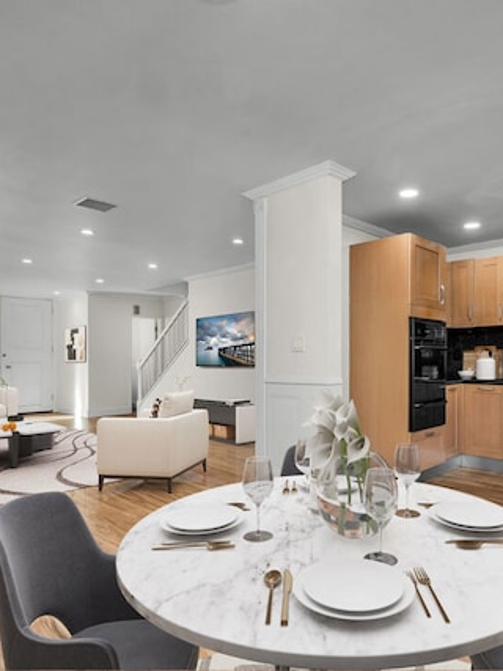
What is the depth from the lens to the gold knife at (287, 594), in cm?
90.8
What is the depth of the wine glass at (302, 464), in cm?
139.9
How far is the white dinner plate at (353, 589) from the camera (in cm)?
89.4
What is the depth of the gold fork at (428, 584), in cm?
96.9
